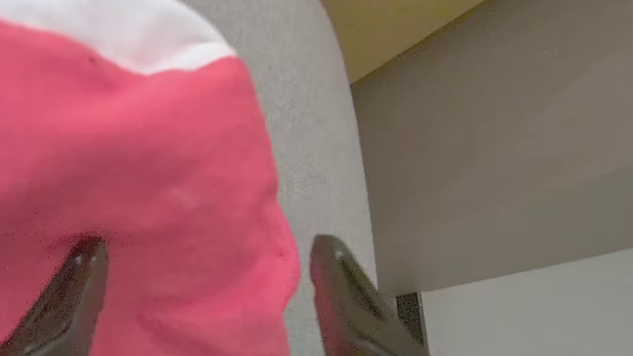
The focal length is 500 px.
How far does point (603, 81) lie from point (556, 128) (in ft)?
0.16

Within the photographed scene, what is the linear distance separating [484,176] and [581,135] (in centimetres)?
8.5

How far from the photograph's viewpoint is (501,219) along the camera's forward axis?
0.54 metres

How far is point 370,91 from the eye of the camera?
2.054 ft

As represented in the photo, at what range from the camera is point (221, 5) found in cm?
26.6

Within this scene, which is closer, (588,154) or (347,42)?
(588,154)

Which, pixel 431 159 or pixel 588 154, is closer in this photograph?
pixel 588 154

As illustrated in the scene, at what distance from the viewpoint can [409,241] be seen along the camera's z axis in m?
0.59

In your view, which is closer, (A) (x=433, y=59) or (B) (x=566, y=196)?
(B) (x=566, y=196)

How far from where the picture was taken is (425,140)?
56.9cm

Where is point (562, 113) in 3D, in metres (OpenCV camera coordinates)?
(0.204, -0.054, 0.487)

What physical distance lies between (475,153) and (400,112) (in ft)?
0.32

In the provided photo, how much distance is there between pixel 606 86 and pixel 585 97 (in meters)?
0.02

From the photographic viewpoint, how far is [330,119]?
0.31m

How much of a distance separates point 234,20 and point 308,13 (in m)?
0.09

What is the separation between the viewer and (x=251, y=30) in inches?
10.97

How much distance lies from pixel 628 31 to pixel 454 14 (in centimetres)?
13.6

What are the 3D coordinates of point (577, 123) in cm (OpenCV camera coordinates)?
(21.2, -4.4, 47.9)

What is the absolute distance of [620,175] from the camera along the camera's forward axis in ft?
1.53

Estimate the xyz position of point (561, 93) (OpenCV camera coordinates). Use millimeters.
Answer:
(204, -71, 490)

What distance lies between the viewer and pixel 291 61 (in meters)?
0.30
